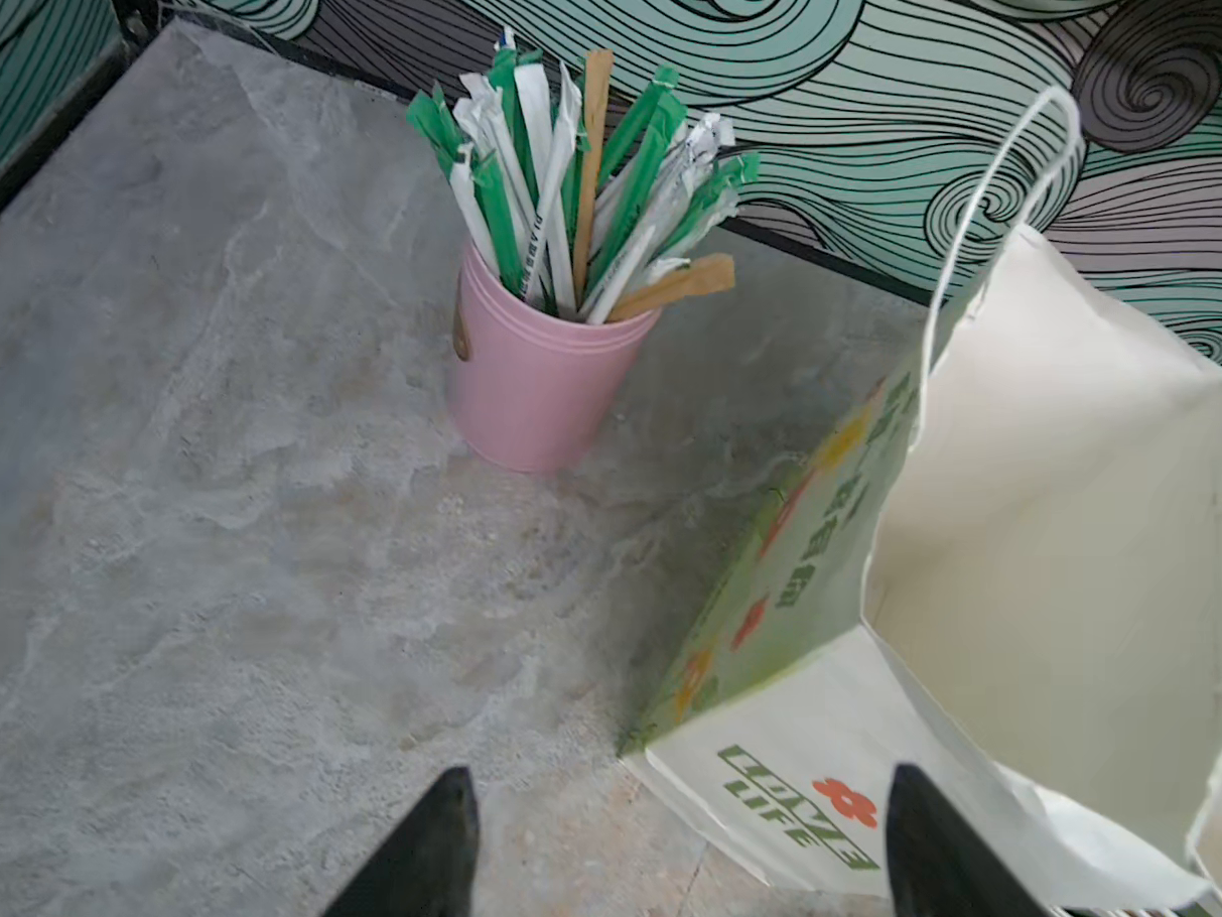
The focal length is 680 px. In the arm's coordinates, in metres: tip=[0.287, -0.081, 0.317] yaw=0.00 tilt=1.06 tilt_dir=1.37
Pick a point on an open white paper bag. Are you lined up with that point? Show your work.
Open white paper bag: at (1048, 514)
Going straight down, the gripper lands at: (472, 832)
Gap right in the image ≈ 0.253 m
Gap up in the image ≈ 0.131 m
Image right, in the arm's axes = (cos(yaw), sin(yaw)) = (cos(0.00), sin(0.00)) = (1.000, 0.000)
Image up, in the arm's axes = (-sin(yaw), cos(yaw)) = (0.000, 1.000)
Move = gap right · image right + gap up · image up = 0.253 · (1.000, 0.000) + 0.131 · (0.000, 1.000) = (0.253, 0.131) m
Target = tip + move = (0.287, -0.081) + (0.253, 0.131) = (0.540, 0.050) m
Distance to move = √(0.253² + 0.131²) = 0.285 m
Lined up (within 0.02 m)? 0.285 ≥ 0.02, so no
